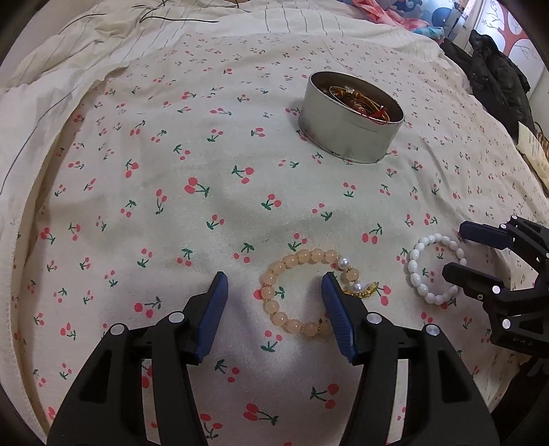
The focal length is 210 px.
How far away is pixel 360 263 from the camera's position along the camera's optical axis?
0.420 feet

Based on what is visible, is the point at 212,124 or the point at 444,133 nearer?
the point at 212,124

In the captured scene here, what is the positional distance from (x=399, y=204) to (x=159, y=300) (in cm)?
18.7

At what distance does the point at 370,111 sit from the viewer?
171 mm

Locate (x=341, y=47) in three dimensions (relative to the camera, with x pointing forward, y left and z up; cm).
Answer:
(29.5, -13.6, 34.9)

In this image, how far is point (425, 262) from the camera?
134 millimetres

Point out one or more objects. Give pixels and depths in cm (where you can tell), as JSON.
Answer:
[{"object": "peach bead bracelet", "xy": [274, 298]}, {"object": "cherry-print sheet", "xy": [171, 205], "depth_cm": 13.3}, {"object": "white bead bracelet", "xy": [415, 256]}, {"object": "round metal tin", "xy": [343, 137], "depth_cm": 15.5}, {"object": "black jacket", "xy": [494, 79]}]

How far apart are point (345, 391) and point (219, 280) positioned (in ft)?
0.30

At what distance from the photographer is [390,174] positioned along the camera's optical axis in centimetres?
16.4

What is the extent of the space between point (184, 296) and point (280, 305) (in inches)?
2.19

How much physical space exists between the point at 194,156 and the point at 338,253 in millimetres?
121

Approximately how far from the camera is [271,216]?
0.13 m

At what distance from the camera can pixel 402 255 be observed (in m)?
0.14

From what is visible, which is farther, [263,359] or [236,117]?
[236,117]

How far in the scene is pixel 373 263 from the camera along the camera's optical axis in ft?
0.42

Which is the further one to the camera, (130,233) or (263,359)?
(130,233)

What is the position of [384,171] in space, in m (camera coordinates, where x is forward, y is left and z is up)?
(0.165, -0.099, 0.046)

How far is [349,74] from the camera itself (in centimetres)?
25.2
